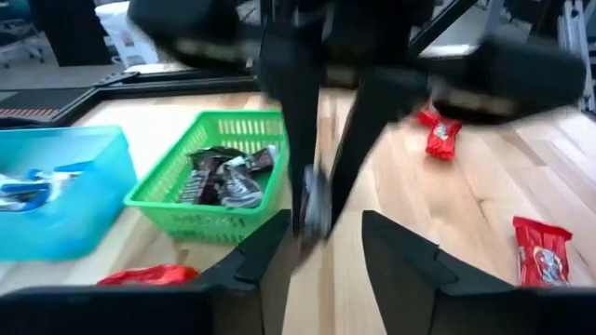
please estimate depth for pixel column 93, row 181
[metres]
0.261 metres

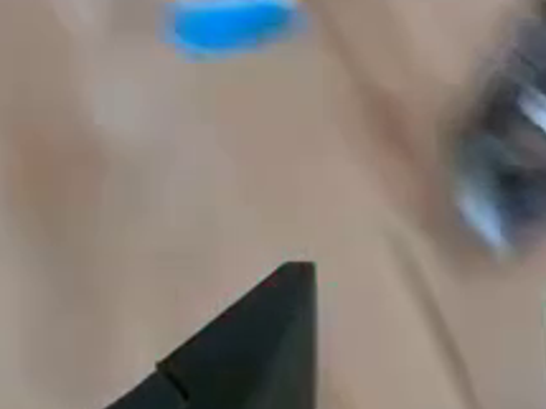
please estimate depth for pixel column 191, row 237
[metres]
0.294 metres

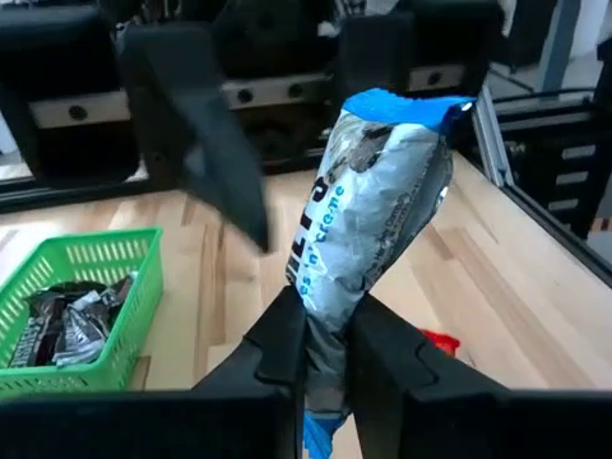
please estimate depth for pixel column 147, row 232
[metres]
0.354 metres

